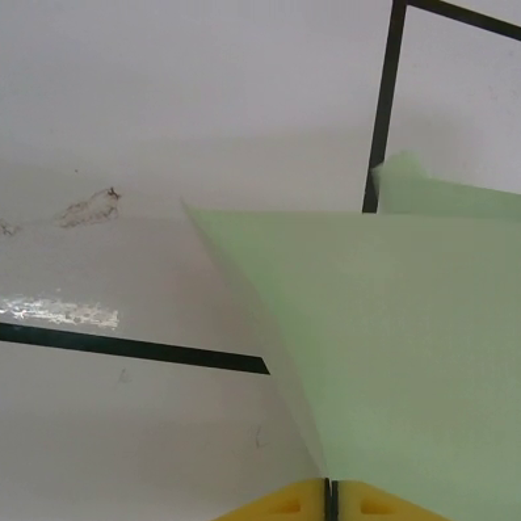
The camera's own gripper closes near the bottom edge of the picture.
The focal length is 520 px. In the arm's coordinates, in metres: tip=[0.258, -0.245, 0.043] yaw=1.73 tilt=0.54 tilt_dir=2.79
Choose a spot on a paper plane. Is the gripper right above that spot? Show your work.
Paper plane: at (484, 394)
Where the gripper would land: (290, 457)
Gap right in the picture: about 0.052 m
Gap up in the picture: about 0.014 m
Picture right, in the arm's axes = (cos(yaw), sin(yaw)) = (cos(1.73), sin(1.73)) = (-0.159, 0.987)
Picture up, in the arm's axes = (-sin(yaw), cos(yaw)) = (-0.987, -0.159)
Move = gap right * picture right + gap up * picture up = 0.052 * (-0.159, 0.987) + 0.014 * (-0.987, -0.159) = (-0.022, 0.049) m
Goal = tip + move = (0.258, -0.245) + (-0.022, 0.049) = (0.236, -0.196) m
Distance to move = sqrt((-0.022)^2 + 0.049^2) = 0.054 m
Lined up (within 0.02 m)? 0.054 >= 0.02, so no
